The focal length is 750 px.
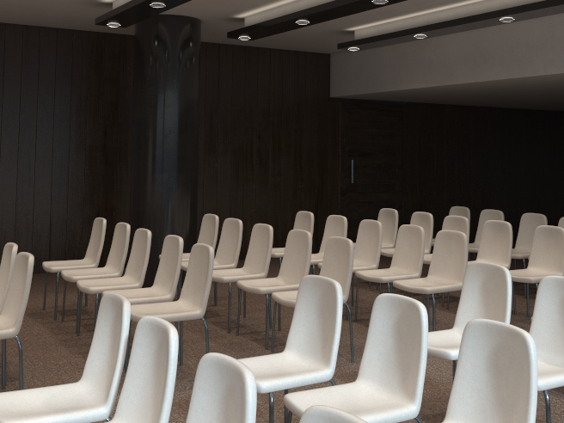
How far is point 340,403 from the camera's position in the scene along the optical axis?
11.4ft

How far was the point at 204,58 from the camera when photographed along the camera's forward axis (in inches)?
420

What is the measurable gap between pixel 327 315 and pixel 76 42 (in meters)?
6.95

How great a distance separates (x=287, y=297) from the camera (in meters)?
5.89

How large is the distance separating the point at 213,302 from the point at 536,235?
10.9 ft

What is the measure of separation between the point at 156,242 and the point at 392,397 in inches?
219

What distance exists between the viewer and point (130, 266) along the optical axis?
6.63m

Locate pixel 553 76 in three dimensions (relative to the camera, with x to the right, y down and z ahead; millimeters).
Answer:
(3070, -1515, 8399)

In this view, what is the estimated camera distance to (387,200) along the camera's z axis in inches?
495

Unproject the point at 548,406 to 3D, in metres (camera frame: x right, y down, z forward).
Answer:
(1.27, 0.92, 3.79)

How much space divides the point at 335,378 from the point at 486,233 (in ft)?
10.5

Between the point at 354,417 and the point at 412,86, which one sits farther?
the point at 412,86

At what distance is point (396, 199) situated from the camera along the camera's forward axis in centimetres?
1267

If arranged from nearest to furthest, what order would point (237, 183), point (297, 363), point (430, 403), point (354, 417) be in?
point (354, 417)
point (297, 363)
point (430, 403)
point (237, 183)

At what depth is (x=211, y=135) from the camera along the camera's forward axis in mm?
10836

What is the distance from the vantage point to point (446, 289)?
6.40 meters

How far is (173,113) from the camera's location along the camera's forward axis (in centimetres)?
864

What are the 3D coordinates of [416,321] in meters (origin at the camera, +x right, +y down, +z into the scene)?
(0.60, 0.48, 3.48)

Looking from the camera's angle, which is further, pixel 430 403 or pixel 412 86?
pixel 412 86

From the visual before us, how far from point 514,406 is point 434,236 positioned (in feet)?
33.8

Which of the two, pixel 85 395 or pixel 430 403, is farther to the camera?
pixel 430 403

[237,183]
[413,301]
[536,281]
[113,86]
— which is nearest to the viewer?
[413,301]

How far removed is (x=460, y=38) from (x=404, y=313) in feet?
21.3
